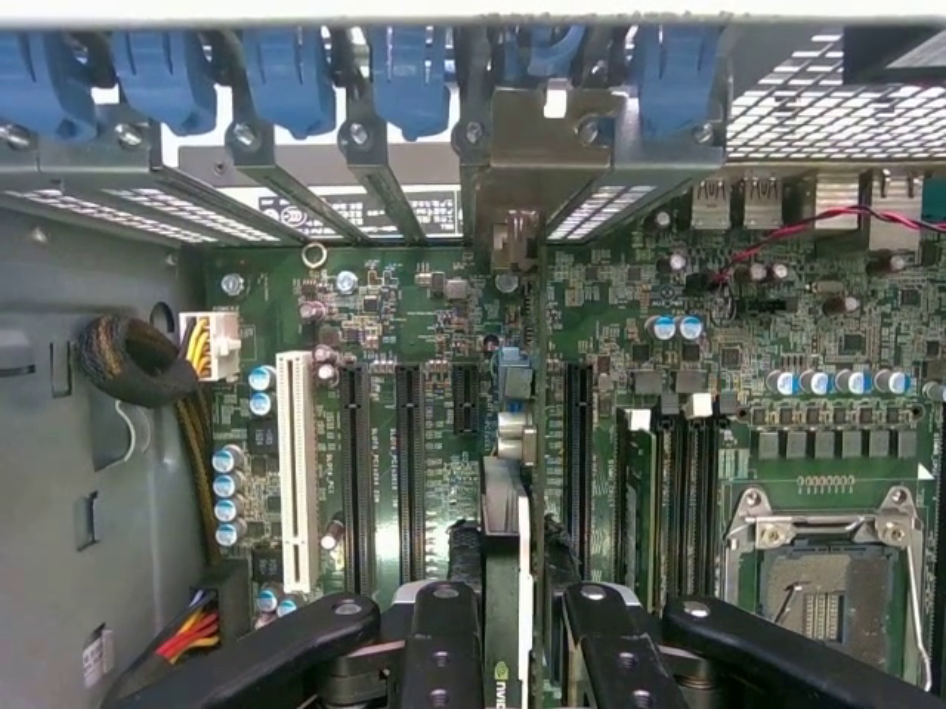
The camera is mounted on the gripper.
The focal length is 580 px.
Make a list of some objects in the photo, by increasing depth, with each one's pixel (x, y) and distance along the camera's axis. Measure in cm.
- blue plastic clip: [674, 67], 8.9 cm
- blue plastic clip: [288, 77], 8.9 cm
- blue plastic clip: [166, 77], 8.9 cm
- blue plastic clip: [46, 90], 8.9 cm
- blue plastic clip: [411, 93], 9.2 cm
- blue plastic clip: [549, 59], 9.4 cm
- black cable bundle: [129, 359], 15.4 cm
- white power connector: [223, 344], 19.5 cm
- white PCI slot: [294, 384], 20.3 cm
- black RAM slot: [578, 378], 20.8 cm
- black RAM slot: [464, 378], 21.0 cm
- green motherboard: [770, 446], 21.2 cm
- black RAM slot: [410, 423], 21.5 cm
- black expansion slot: [356, 476], 21.6 cm
- black RAM slot: [705, 523], 21.6 cm

